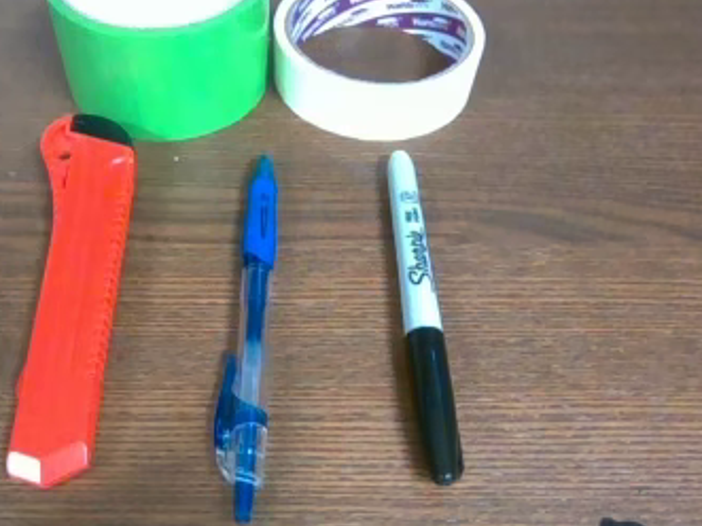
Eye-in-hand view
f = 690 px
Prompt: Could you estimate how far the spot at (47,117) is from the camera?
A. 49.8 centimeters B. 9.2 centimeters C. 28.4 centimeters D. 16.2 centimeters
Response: C. 28.4 centimeters

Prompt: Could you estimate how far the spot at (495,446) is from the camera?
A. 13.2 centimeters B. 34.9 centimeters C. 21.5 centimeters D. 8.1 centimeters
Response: C. 21.5 centimeters

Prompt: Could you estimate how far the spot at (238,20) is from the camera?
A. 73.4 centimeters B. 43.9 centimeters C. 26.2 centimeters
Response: C. 26.2 centimeters

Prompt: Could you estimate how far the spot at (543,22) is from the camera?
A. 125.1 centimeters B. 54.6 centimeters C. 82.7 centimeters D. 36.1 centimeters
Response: D. 36.1 centimeters

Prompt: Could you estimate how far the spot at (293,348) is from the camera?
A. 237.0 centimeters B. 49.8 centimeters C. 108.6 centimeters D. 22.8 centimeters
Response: D. 22.8 centimeters

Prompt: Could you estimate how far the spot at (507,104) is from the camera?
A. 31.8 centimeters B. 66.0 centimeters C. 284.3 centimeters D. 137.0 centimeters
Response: A. 31.8 centimeters

